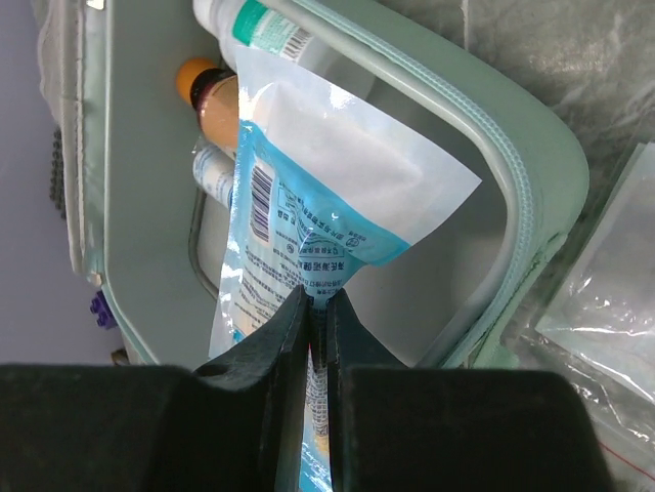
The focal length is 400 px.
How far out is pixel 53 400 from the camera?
32mm

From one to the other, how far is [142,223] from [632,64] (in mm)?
291

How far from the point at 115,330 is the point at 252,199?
21.89 inches

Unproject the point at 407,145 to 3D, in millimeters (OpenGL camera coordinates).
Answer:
(19, 26, -107)

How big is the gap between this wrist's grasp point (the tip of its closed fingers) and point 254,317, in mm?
38

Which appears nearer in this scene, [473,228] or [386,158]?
[386,158]

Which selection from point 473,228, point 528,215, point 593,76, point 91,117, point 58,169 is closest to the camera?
point 528,215

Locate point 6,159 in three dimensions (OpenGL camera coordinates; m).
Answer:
(-0.394, 0.101, -0.475)

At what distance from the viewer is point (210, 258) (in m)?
0.34

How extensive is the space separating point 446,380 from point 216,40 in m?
0.26

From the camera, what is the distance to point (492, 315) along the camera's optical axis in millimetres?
108

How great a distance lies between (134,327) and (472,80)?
279 mm

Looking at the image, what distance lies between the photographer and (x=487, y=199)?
0.559 ft

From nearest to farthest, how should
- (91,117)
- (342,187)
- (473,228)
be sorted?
(342,187)
(473,228)
(91,117)

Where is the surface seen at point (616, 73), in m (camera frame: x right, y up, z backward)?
(0.099, 0.060, -0.140)

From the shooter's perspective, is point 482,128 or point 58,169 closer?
point 482,128

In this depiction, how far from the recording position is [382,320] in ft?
0.74

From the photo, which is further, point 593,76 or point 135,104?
point 135,104

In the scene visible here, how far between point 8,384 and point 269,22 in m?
0.17

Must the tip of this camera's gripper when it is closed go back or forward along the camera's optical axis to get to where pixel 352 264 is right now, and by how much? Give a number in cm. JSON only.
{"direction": "back", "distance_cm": 2.4}

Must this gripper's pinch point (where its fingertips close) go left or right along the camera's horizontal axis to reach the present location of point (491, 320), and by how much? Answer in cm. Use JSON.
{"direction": "right", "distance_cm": 4.8}

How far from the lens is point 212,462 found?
0.04m

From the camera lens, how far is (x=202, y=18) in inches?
8.20

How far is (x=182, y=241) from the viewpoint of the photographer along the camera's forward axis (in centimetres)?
33.3

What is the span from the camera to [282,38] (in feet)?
0.55

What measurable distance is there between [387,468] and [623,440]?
0.20 metres

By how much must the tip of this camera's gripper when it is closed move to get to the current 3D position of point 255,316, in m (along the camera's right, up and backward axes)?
(-0.029, -0.012, -0.020)
